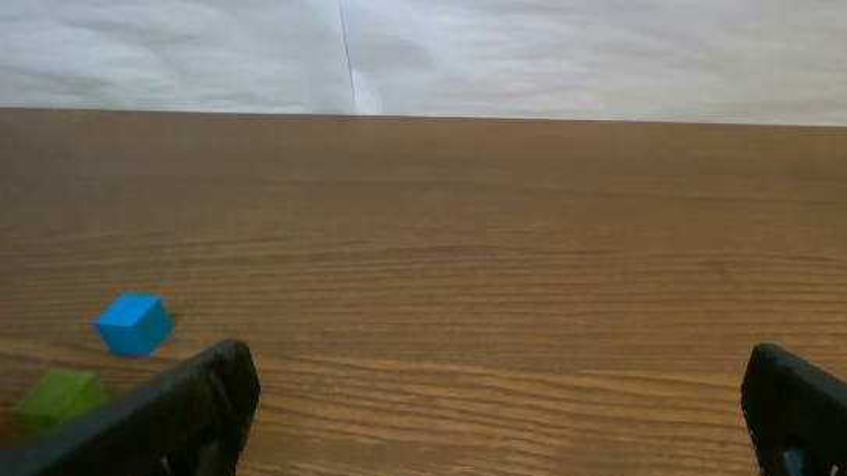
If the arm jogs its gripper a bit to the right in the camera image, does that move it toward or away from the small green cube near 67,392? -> Away from.
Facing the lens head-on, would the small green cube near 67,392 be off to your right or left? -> Right.
